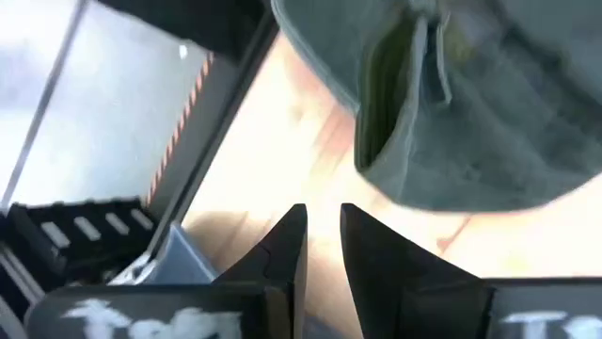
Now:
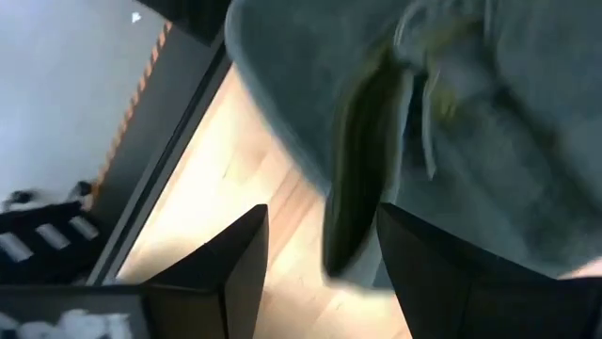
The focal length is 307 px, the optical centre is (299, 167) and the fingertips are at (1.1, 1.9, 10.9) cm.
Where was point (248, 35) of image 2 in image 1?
[291, 4]
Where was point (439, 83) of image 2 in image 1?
[450, 25]
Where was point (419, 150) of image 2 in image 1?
[435, 79]
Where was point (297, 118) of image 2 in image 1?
[332, 58]
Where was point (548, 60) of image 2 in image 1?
out of view
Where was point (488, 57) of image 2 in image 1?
[493, 3]
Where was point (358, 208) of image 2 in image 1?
[385, 114]
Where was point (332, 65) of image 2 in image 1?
[359, 24]
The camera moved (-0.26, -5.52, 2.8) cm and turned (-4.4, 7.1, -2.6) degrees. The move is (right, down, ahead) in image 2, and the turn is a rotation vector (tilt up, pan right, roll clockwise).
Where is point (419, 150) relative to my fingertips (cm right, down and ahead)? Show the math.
Match in image 1: (435, 79)
Lens distortion: small
With the camera's turn undone = (435, 79) rotated by (4.4, -7.1, 2.6) degrees = (398, 63)
Parallax in y = 63 - 150 = -87 px
Pixels from centre = 63 - 167 = -104 px
Depth = (focal length * move down - pixels from centre * move ahead) / parallax = (307 * (-5.52) - (-104) * 2.8) / (-87) = (-1694.64 - (-291.2)) / (-87) = -1403.44 / (-87) = 16.1 cm
Right of the camera = (x - centre x) * depth / focal length = (419 - 299) * 16.1 / 307 = 6.3 cm
Down from the camera = (y - centre y) * depth / focal length = (150 - 167) * 16.1 / 307 = -0.9 cm
From the fingertips = (right, down, depth) - fingertips = (6.3, -0.9, 16.1) - (1.1, 1.9, 10.9) = (5.2, -2.8, 5.2) cm
Between the fingers? no
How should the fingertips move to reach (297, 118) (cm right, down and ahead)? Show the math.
Match in image 1: (332, 58)
Lens distortion: small
With the camera's turn undone = (332, 58) rotated by (4.4, -7.1, 2.6) degrees = (300, 32)
Parallax in y = 32 - 118 = -86 px
Pixels from centre = 32 - 167 = -135 px
Depth = (focal length * move down - pixels from centre * move ahead) / parallax = (307 * (-5.52) - (-135) * 2.8) / (-86) = (-1694.64 - (-378)) / (-86) = -1316.64 / (-86) = 15.3 cm
Right of the camera = (x - centre x) * depth / focal length = (297 - 299) * 15.3 / 307 = -0.1 cm
Down from the camera = (y - centre y) * depth / focal length = (118 - 167) * 15.3 / 307 = -2.4 cm
From the fingertips = (right, down, depth) - fingertips = (-0.1, -2.4, 15.3) - (1.1, 1.9, 10.9) = (-1.2, -4.3, 4.4) cm
Between the fingers? no
